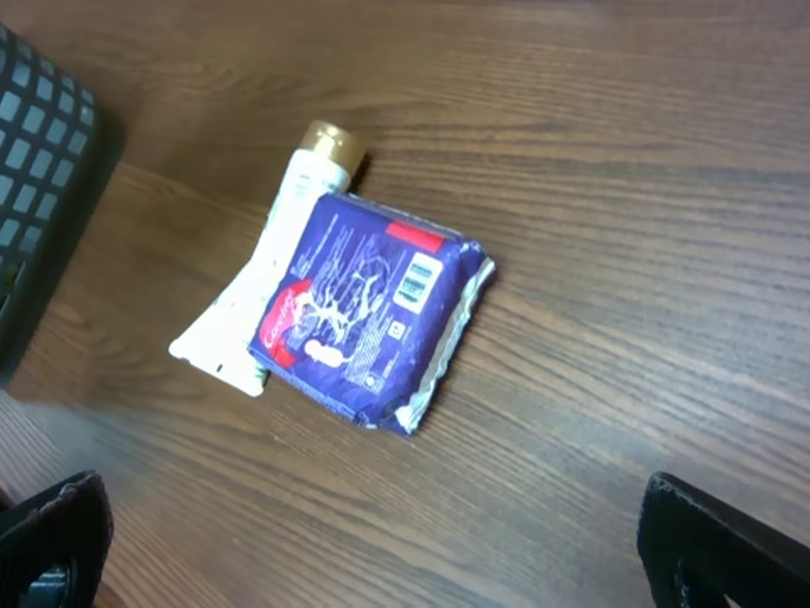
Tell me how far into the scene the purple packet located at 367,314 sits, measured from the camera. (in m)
0.335 m.

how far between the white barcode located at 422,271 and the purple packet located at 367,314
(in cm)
4.3 cm.

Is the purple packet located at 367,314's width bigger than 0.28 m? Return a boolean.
False

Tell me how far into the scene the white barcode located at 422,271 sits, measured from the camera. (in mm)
325 mm.

